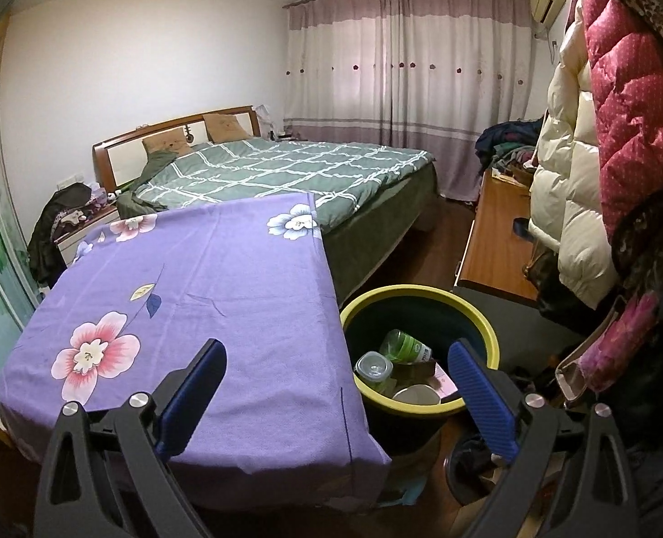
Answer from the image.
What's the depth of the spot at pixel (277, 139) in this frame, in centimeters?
Somewhere near 327.6 centimeters.
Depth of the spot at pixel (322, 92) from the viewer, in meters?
Depth: 2.966 meters.
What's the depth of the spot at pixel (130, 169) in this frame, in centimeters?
The camera is 186.8 centimeters from the spot at pixel (130, 169).
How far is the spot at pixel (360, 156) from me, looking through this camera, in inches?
Its depth is about 74.7 inches.
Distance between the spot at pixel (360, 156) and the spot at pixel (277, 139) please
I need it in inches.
My estimate is 73.4 inches.
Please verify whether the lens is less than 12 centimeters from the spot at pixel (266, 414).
no
